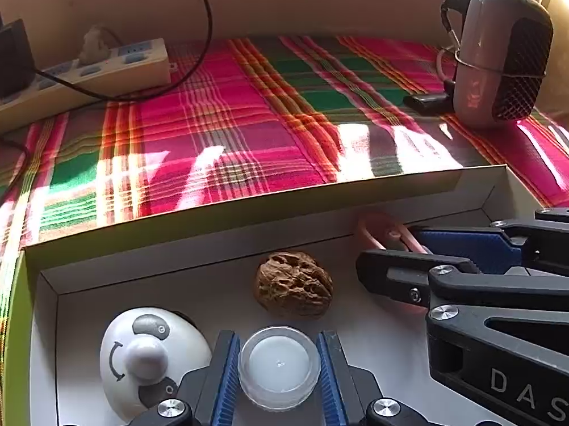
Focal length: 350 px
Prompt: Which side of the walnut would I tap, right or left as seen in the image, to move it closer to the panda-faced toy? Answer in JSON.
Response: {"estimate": "right"}

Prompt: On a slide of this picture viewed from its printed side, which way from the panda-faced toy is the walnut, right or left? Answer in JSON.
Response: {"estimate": "right"}

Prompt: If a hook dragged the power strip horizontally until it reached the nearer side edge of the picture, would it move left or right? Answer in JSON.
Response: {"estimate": "left"}

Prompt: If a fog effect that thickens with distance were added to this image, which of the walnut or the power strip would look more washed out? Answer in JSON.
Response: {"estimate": "the power strip"}

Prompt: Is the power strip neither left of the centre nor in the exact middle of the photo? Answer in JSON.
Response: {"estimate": "no"}

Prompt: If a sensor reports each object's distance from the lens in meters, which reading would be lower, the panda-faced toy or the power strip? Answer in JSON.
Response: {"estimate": "the panda-faced toy"}

